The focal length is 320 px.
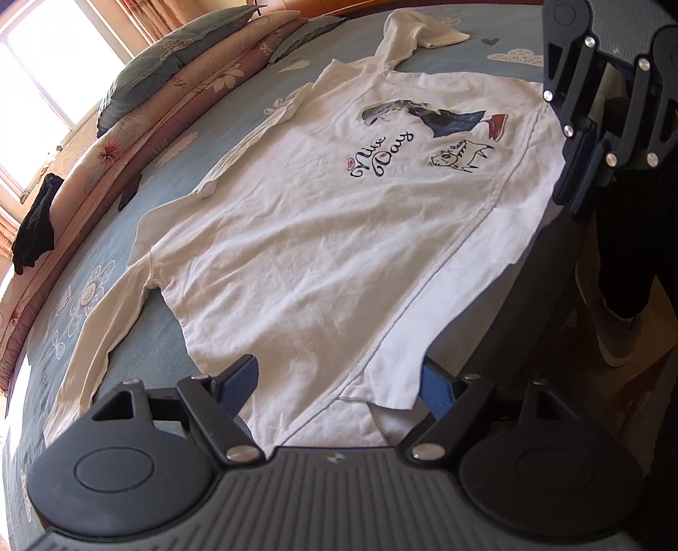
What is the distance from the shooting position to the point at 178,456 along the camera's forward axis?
0.06m

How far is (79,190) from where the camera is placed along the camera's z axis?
76.1 centimetres

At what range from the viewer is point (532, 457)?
5.6cm

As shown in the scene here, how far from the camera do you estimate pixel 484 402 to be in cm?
8.0

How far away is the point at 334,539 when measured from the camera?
0.04m

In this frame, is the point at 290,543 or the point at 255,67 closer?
the point at 290,543

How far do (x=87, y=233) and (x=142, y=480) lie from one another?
3.692ft

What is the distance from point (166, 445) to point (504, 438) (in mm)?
82

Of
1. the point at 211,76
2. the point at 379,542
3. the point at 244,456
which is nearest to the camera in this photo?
the point at 379,542

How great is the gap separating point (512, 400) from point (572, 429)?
2.6cm

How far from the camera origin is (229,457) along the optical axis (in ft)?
0.20

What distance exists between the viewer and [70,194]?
0.74m

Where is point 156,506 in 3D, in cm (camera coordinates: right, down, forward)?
(-3.5, 4.3, 4.3)

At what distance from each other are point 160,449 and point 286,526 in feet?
0.12

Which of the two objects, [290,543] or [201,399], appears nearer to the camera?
[290,543]

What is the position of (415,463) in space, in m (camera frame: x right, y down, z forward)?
(0.017, 0.037, 0.057)

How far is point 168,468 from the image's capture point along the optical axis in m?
0.05
